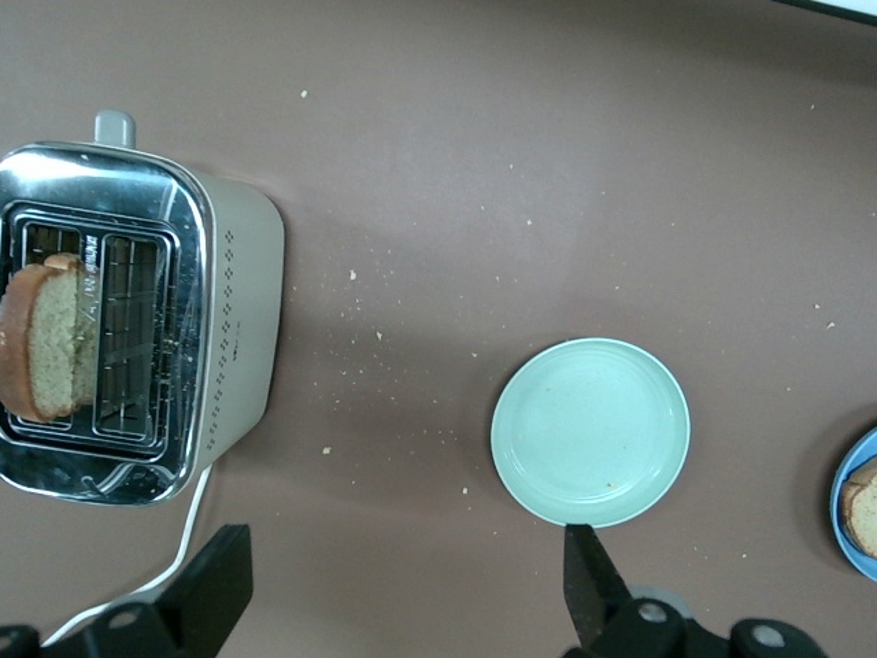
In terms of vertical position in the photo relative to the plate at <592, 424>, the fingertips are further down.
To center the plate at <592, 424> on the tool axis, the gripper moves 16cm to the right and 6cm down.
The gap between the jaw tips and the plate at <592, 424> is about 42cm.
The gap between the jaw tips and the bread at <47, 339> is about 29cm.
